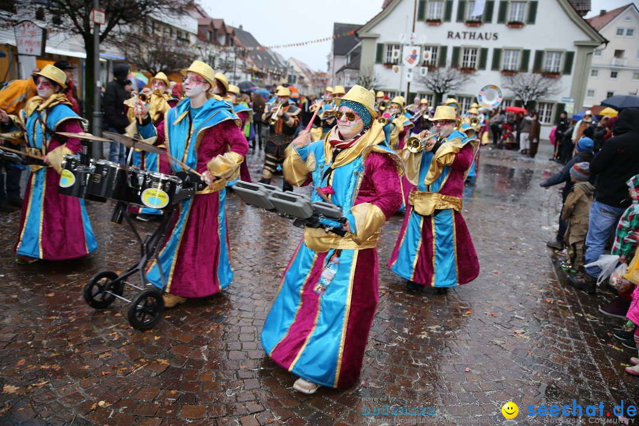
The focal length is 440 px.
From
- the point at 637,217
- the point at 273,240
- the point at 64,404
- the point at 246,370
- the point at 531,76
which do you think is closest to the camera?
the point at 64,404

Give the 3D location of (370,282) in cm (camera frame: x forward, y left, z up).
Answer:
(330, -38, -52)

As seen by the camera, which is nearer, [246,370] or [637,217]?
[246,370]

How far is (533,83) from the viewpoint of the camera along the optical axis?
34219mm

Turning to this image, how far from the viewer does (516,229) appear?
8.84m

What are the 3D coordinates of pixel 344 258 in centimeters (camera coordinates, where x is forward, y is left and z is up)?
(322, -18, -33)

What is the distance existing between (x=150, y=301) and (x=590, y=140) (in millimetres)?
6709

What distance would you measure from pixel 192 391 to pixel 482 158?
20079 mm

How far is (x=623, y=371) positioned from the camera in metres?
4.02

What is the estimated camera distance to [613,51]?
5506 centimetres

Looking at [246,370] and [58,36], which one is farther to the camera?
[58,36]

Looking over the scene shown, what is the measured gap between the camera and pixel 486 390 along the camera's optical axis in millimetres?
3566

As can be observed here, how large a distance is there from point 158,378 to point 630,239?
4.90 m

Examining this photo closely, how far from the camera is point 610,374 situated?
394 centimetres

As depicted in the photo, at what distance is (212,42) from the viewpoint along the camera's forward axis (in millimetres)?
47375

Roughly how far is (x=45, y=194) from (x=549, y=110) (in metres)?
39.6

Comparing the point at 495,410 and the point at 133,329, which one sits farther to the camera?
the point at 133,329

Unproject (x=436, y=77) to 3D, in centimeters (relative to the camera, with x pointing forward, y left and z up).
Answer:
(3559, -937, 1084)

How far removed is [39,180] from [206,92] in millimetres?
2350

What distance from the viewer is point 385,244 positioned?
7230 millimetres

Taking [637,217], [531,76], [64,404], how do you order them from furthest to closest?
[531,76]
[637,217]
[64,404]

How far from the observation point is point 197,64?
4223 millimetres

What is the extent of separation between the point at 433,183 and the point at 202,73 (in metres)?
2.89
